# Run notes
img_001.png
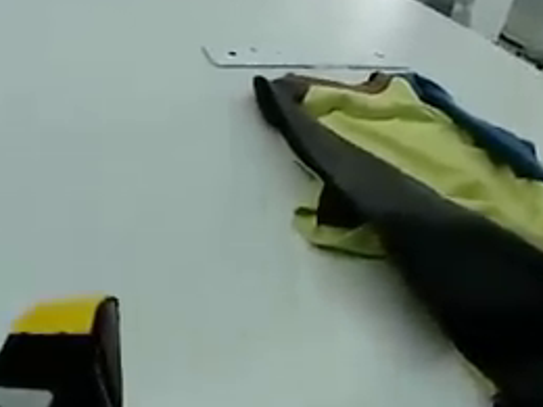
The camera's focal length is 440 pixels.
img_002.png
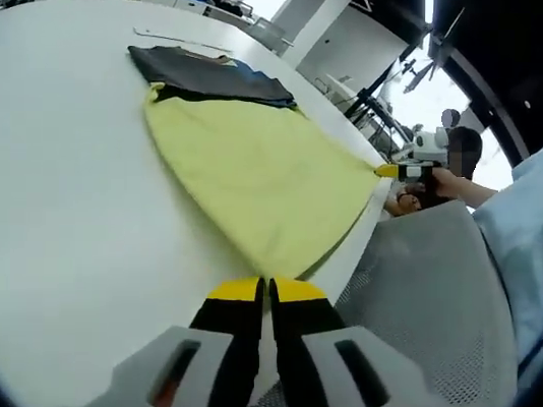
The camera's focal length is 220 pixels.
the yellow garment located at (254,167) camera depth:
8 inches.
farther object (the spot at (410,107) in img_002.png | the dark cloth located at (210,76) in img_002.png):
The spot at (410,107) in img_002.png.
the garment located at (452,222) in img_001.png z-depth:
10 inches.
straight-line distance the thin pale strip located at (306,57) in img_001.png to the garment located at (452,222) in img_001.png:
14 inches.
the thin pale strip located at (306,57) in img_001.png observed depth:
21 inches.
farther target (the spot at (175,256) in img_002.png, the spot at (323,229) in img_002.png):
The spot at (323,229) in img_002.png.
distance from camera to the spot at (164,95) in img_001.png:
15 inches.
